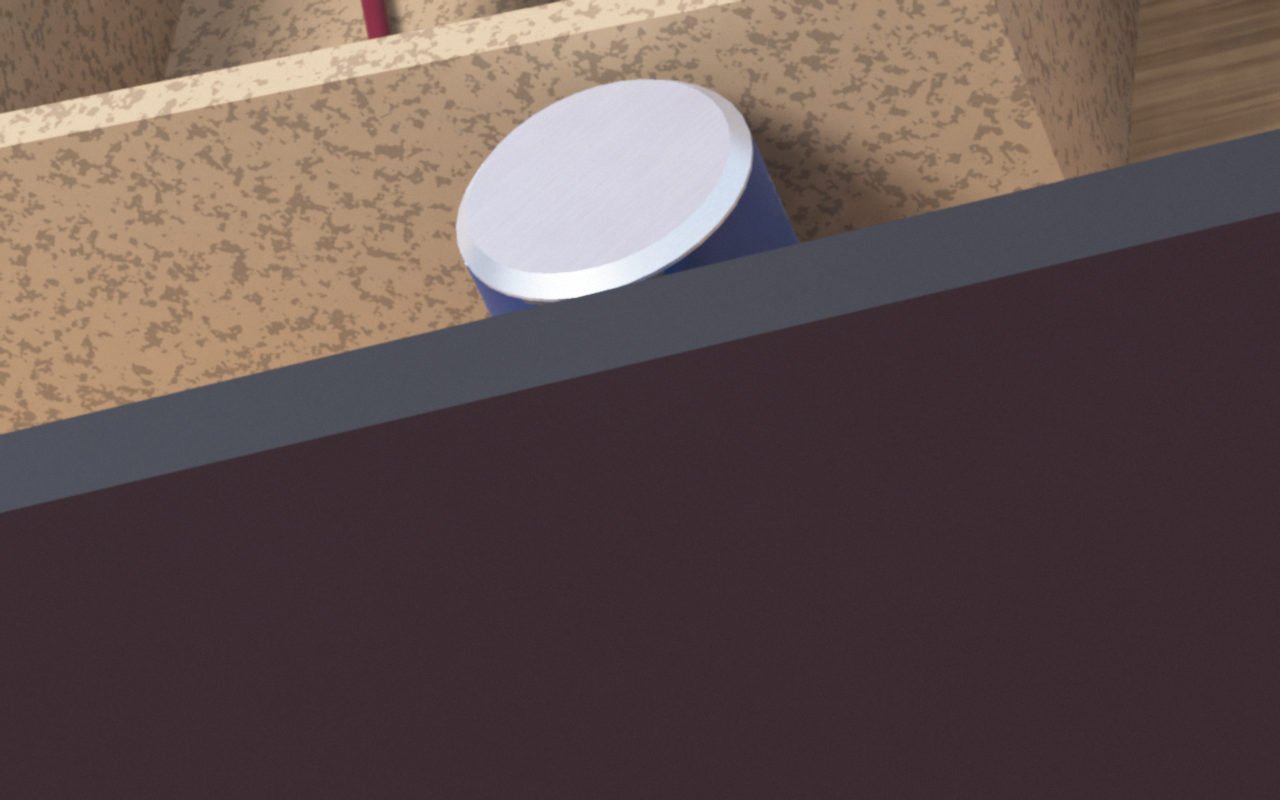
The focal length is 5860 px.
Give me the depth of the surface at (636, 625).
a) 1.93m b) 1.00m
b
Give me the depth of the surface at (985, 510).
a) 0.98m b) 0.48m c) 0.24m
a
Give me the depth of the surface at (1021, 92).
a) 0.96m b) 0.66m c) 1.40m d) 0.45m
c
Give me the depth of the surface at (42, 299).
a) 4.29m b) 7.29m c) 2.52m d) 1.49m
d
Give me the depth of the surface at (1090, 283).
a) 0.94m b) 4.27m c) 2.01m d) 0.44m
a
Give me the depth of the surface at (533, 0).
a) 9.90m b) 5.41m c) 1.62m d) 2.96m
c
What is the direct line distance between the surface at (636, 625) and the surface at (1090, 283)?
a) 0.11m b) 0.02m c) 0.03m d) 0.06m
a
